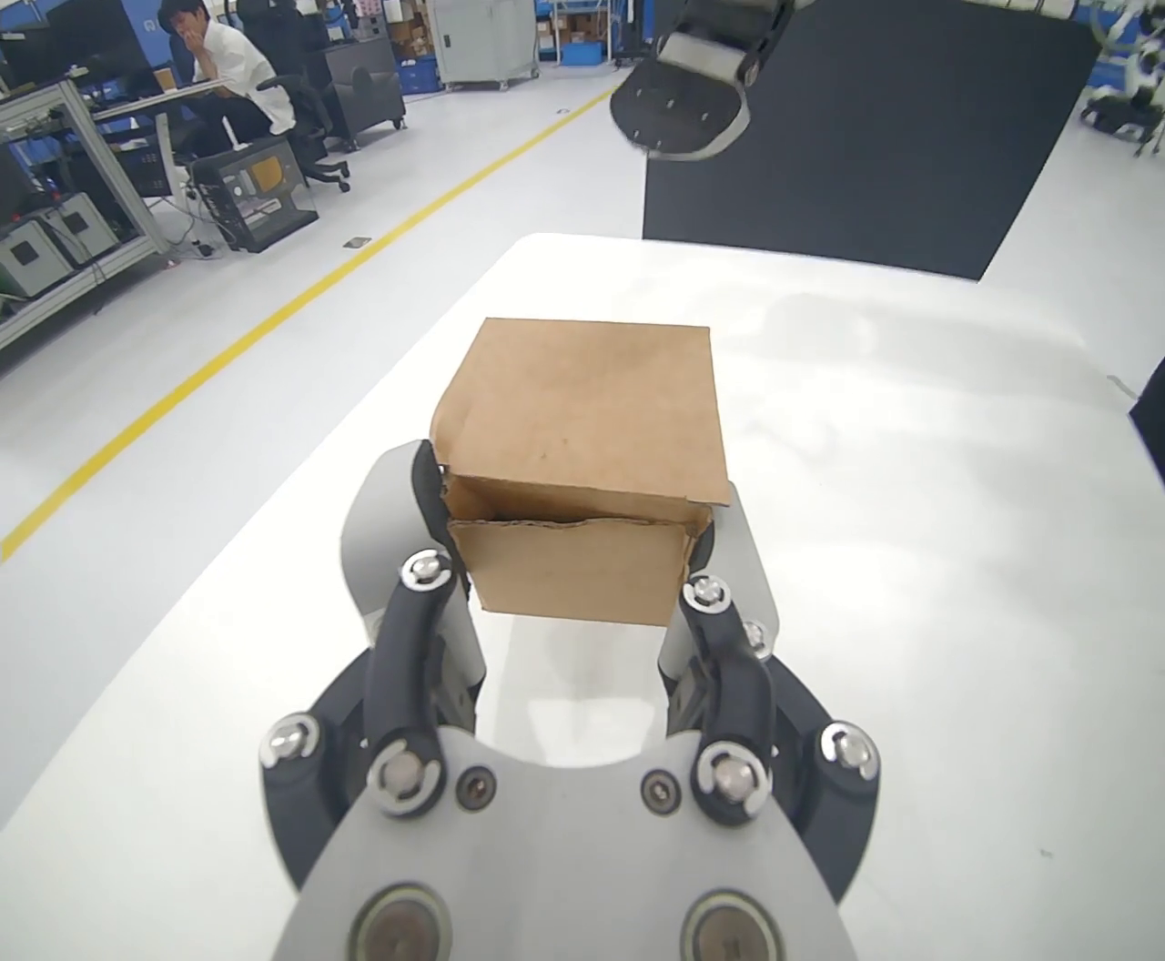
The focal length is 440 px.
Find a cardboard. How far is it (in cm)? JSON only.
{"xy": [580, 449], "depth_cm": 11.4}
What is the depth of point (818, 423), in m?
0.316
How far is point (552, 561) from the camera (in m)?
0.129
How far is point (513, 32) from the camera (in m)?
4.550
